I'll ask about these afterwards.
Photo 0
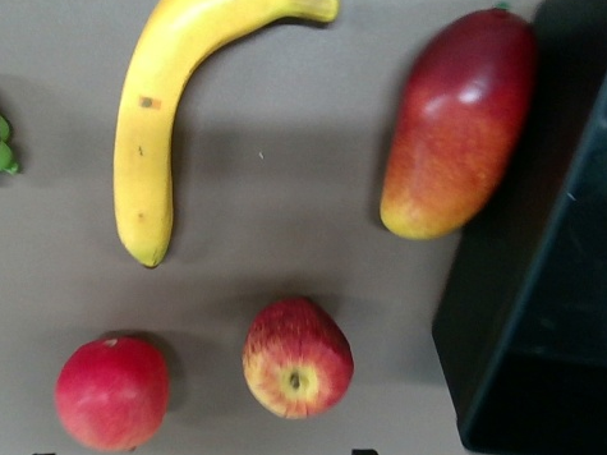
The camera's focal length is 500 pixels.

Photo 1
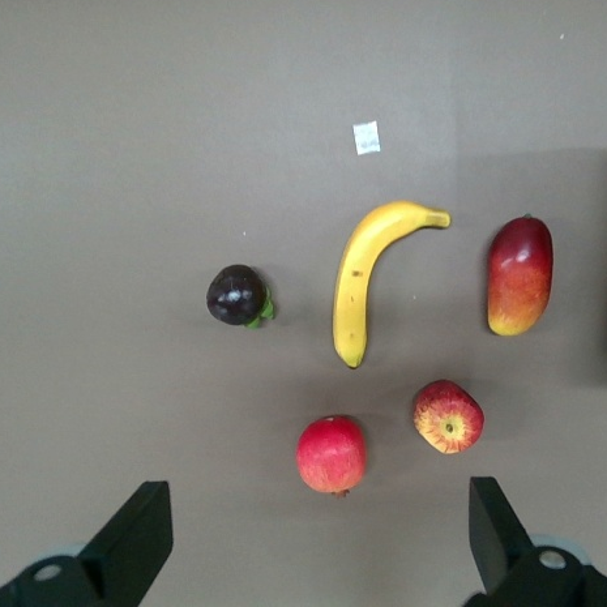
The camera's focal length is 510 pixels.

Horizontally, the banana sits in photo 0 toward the left.
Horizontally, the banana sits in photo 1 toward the right.
